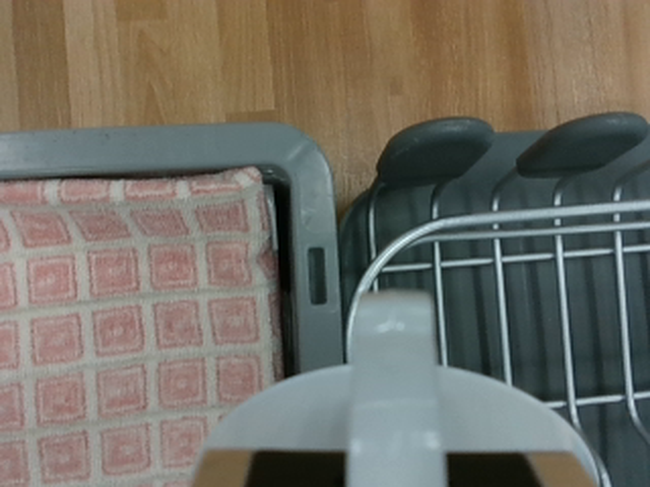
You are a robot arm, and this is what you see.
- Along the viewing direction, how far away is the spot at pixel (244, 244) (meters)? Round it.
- 0.23 meters or so.
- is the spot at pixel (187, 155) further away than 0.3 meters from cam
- no
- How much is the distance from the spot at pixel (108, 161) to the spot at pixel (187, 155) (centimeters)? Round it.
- It's about 3 centimeters.
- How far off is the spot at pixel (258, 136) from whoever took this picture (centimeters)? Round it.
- About 22 centimeters.
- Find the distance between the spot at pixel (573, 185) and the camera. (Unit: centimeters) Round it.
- That's 34 centimeters.
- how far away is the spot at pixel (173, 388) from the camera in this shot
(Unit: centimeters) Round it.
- Its depth is about 24 centimeters.
